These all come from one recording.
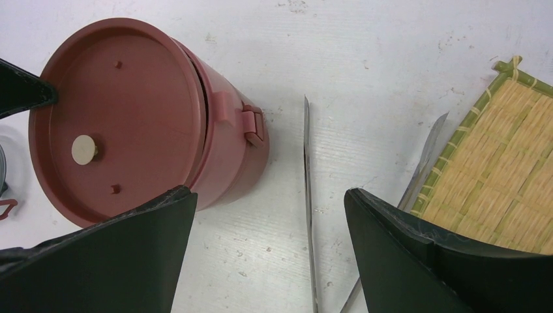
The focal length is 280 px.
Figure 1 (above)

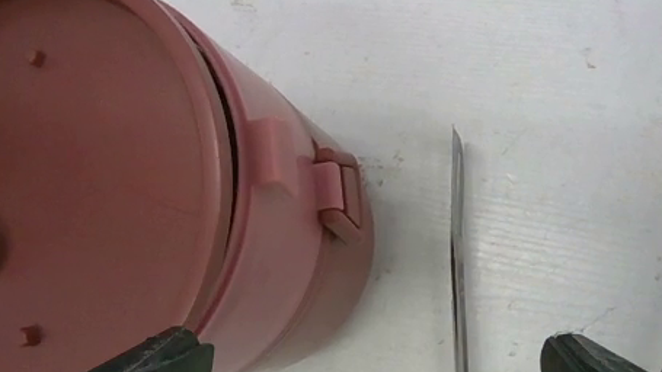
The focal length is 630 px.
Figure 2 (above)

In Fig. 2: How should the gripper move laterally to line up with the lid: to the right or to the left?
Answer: Left
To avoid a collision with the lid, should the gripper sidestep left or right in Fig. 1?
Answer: Right
